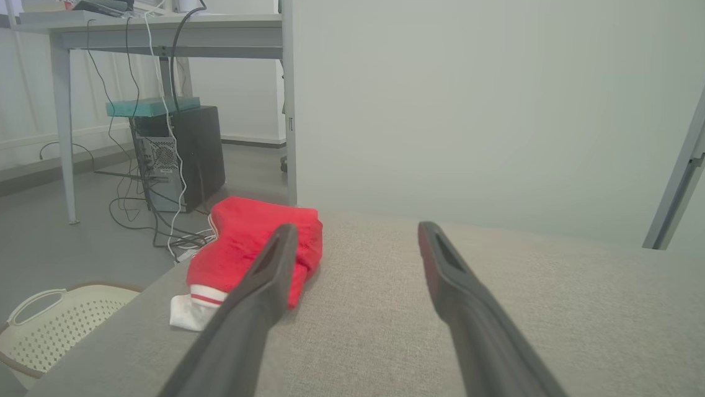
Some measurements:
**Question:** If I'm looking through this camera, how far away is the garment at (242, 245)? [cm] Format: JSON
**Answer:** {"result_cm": 30.6}

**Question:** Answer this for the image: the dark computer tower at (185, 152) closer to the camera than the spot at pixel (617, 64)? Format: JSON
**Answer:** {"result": false}

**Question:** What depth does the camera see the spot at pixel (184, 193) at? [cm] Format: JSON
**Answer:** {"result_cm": 141.7}

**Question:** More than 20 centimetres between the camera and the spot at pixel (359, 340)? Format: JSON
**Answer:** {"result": true}

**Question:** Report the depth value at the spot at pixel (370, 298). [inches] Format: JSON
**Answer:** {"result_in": 12.8}

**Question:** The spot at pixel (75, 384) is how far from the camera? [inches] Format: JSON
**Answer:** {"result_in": 9.6}

